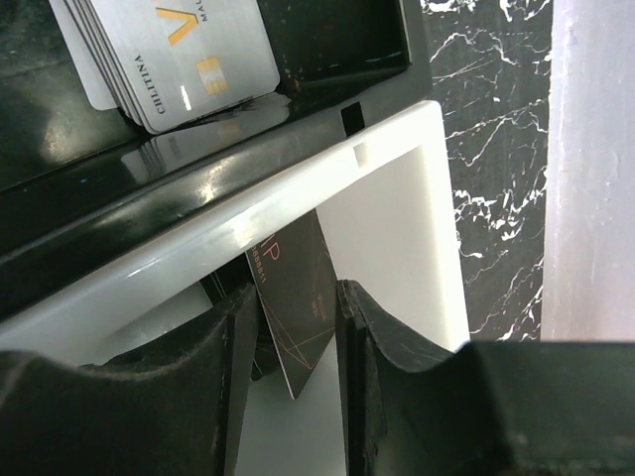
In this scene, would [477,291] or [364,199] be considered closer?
[364,199]

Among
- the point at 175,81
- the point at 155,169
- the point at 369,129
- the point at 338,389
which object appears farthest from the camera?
the point at 338,389

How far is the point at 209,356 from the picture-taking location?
0.080 metres

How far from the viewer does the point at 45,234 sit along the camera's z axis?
0.063 meters

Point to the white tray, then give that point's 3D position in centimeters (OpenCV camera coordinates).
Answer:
(437,198), at (3.8, -1.4, 12.5)

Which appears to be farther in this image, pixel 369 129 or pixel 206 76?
pixel 206 76

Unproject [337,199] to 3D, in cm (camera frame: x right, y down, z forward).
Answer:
(0.8, -1.7, 16.0)

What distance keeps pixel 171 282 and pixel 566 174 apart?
40.4 cm

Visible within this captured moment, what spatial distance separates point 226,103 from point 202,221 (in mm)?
77

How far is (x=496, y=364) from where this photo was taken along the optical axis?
33 mm

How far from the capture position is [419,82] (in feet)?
0.363

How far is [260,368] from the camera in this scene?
0.178 meters

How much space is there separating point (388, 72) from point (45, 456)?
0.361 feet

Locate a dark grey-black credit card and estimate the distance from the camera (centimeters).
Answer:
(299, 288), 16.8 centimeters

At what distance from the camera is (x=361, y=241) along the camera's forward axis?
16.2cm

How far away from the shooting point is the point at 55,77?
118mm

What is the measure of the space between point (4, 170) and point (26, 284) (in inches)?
2.98

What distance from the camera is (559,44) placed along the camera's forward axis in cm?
32.4

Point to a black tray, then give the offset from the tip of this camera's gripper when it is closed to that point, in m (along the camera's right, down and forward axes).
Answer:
(377, 59), offset (0.025, -0.070, -0.035)

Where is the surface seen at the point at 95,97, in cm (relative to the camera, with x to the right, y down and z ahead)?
(-7.2, -4.7, 12.5)
